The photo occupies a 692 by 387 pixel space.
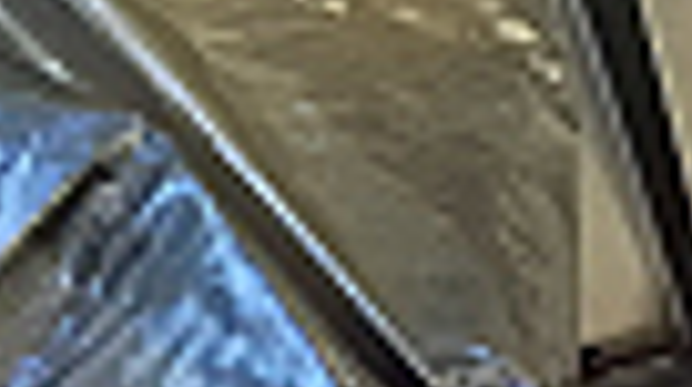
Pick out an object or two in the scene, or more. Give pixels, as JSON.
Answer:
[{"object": "trash bag", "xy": [167, 106]}]

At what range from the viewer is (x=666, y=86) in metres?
0.523

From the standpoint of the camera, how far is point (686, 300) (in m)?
0.512

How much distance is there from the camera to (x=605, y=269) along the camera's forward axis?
0.519 metres

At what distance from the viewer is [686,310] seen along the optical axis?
1.680ft

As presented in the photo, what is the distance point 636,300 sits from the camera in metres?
0.518

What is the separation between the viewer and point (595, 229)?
0.524 m

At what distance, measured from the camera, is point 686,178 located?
0.514 metres
